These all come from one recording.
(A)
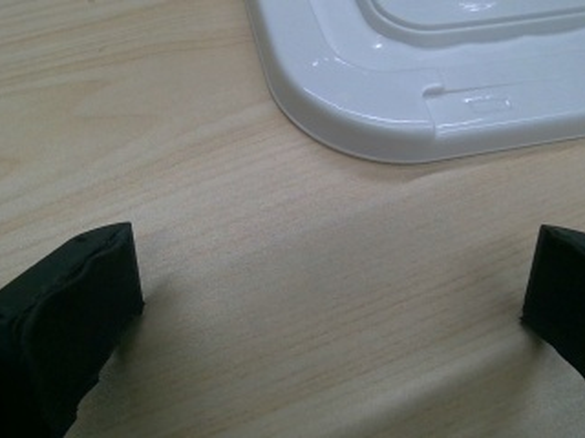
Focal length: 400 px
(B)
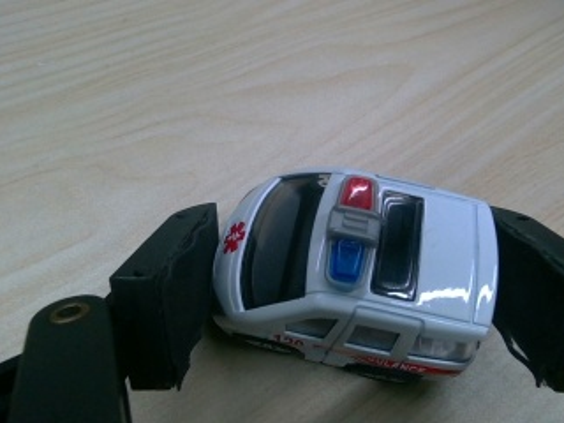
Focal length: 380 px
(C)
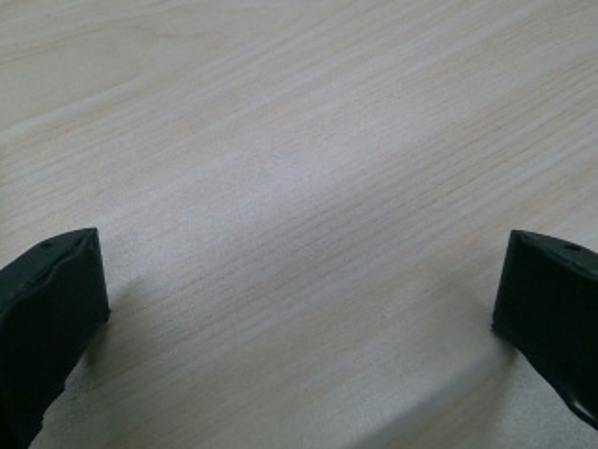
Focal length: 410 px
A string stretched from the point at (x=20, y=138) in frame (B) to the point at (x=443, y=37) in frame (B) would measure 6.5 inches.
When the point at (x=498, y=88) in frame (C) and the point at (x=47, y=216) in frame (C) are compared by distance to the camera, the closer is the point at (x=47, y=216) in frame (C).
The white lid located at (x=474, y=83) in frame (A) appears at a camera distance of 4.6 inches.
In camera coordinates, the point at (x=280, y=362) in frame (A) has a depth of 3.7 inches.
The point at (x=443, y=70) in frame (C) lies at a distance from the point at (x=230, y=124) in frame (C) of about 2.9 inches.
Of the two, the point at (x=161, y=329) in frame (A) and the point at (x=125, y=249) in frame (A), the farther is the point at (x=161, y=329) in frame (A).
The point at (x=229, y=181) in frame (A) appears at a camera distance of 4.5 inches.
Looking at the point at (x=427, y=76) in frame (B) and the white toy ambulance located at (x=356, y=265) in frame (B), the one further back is the point at (x=427, y=76) in frame (B).
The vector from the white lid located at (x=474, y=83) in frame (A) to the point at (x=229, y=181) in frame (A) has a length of 3.1 inches.
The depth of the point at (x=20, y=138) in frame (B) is 5.1 inches.
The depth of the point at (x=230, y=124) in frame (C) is 4.8 inches.
